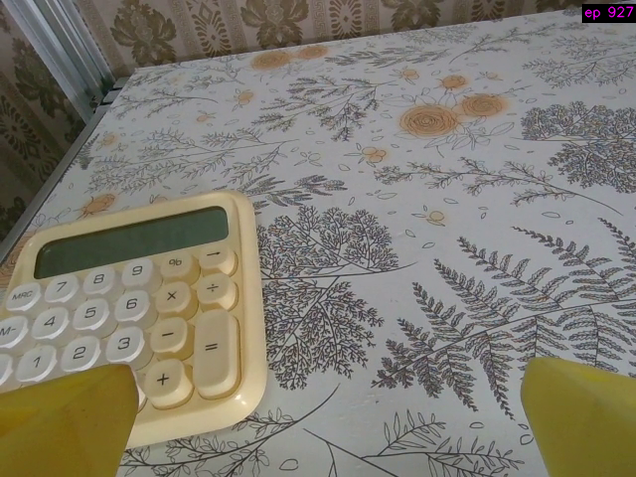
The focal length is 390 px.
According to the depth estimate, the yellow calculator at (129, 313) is seventeen centimetres from the camera.
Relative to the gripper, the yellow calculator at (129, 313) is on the left.
